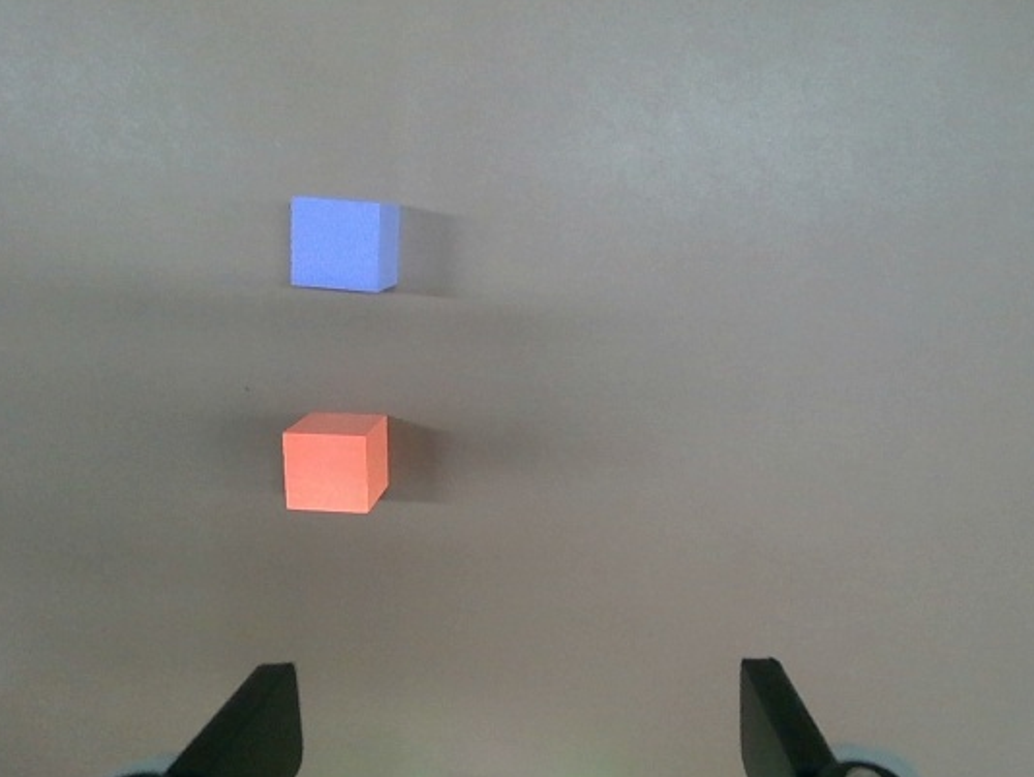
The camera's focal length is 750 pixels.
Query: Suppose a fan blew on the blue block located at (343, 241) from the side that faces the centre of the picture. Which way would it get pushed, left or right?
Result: left
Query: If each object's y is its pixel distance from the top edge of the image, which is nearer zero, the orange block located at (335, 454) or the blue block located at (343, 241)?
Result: the blue block
